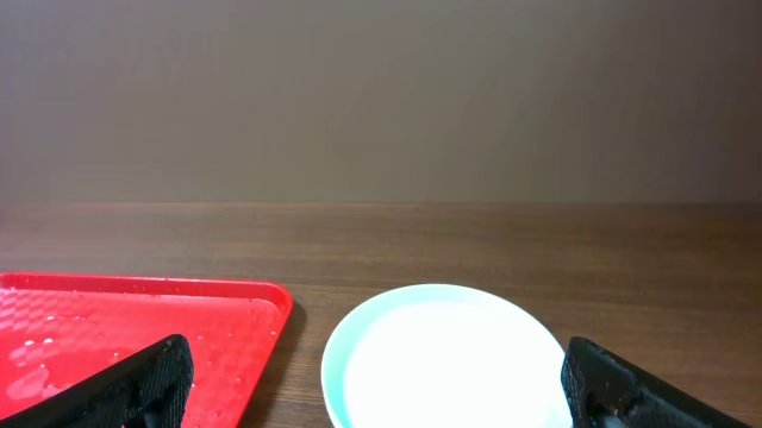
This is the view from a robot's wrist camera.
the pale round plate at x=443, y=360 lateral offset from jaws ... right by 5.5 cm
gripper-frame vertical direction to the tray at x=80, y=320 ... down
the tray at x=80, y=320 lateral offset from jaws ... left by 30.8 cm
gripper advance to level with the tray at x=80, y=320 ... 23.8 cm
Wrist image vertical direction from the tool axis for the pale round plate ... down
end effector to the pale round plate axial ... 17.3 cm
